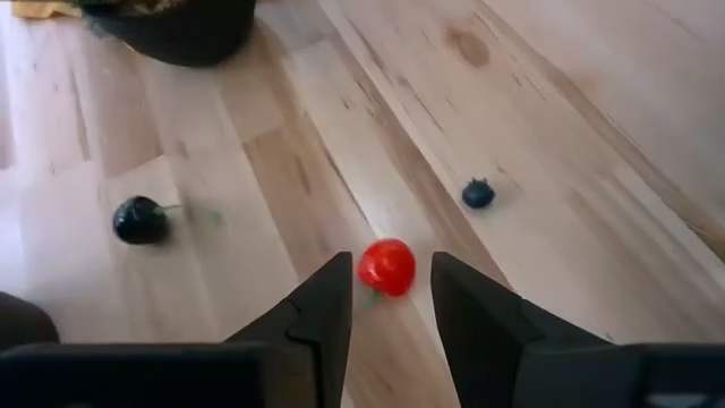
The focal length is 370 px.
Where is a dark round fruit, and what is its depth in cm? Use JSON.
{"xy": [139, 221], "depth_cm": 18.6}
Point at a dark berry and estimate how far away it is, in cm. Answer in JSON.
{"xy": [478, 194], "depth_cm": 18.0}
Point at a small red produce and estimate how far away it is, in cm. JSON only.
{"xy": [386, 266], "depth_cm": 16.2}
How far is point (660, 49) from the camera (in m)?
0.214
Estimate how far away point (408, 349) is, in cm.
16.5
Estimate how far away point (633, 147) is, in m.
0.192
